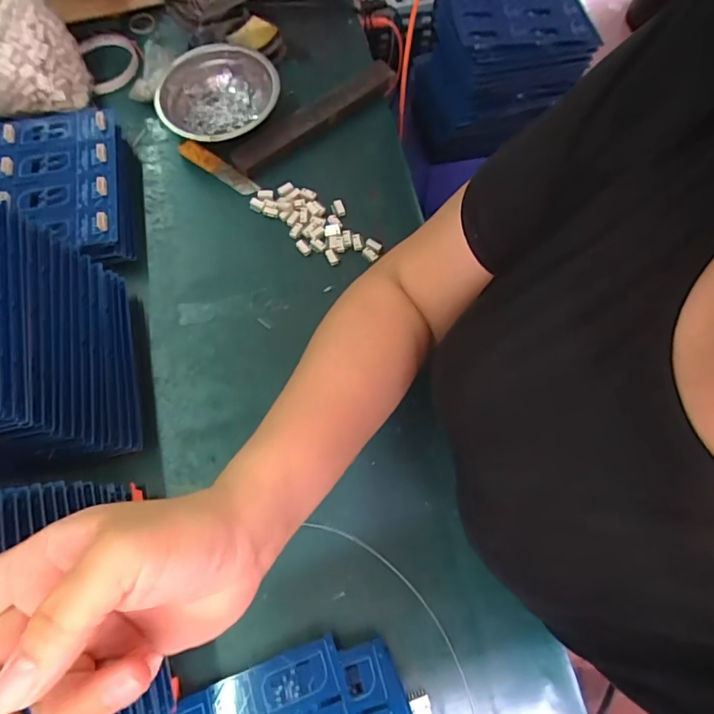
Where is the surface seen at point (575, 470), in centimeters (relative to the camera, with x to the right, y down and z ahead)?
(9.8, 5.1, 22.2)

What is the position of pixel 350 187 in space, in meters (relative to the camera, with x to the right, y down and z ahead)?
(-0.007, -0.178, 0.521)

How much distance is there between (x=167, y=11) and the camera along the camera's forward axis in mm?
619

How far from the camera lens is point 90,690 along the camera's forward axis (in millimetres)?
178

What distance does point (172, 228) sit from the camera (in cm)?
51.2

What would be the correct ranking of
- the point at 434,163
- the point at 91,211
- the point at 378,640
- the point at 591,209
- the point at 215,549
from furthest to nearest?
1. the point at 434,163
2. the point at 91,211
3. the point at 378,640
4. the point at 591,209
5. the point at 215,549

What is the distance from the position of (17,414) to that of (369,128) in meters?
0.44

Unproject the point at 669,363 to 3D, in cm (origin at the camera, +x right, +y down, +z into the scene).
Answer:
(13.0, 0.3, 20.6)

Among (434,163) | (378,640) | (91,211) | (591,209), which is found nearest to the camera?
(591,209)

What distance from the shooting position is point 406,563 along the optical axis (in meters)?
0.40

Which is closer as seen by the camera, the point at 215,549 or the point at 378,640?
the point at 215,549

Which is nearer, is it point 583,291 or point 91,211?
point 583,291

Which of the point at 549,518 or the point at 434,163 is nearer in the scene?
the point at 549,518

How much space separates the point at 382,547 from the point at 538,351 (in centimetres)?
23.4

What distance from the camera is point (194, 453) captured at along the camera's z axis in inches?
17.11

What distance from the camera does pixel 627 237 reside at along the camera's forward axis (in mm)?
212

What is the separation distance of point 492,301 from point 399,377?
8.7cm

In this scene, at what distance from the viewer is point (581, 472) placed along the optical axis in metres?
0.22

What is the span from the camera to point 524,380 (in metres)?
0.25

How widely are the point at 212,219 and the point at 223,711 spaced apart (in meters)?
0.43

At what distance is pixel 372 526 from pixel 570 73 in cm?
75.6

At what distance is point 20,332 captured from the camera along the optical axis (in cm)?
33.7

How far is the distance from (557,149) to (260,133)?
0.36 m
